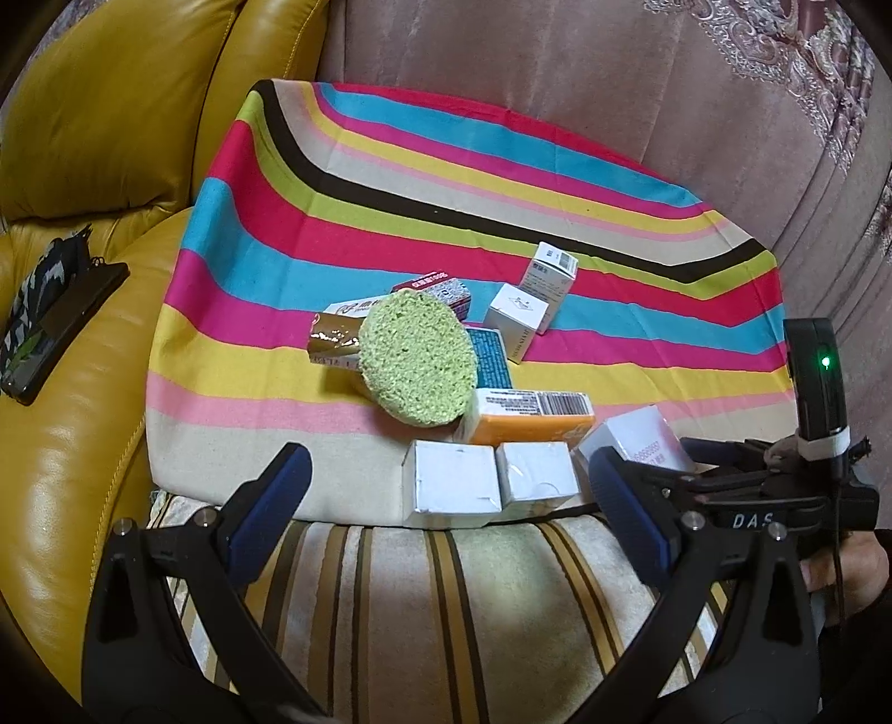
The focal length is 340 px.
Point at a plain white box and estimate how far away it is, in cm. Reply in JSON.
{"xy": [515, 312], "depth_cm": 25.0}
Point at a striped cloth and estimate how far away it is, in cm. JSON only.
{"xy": [335, 192], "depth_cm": 34.9}
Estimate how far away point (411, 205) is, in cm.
39.3
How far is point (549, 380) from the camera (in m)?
0.267
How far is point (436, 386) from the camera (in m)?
0.182
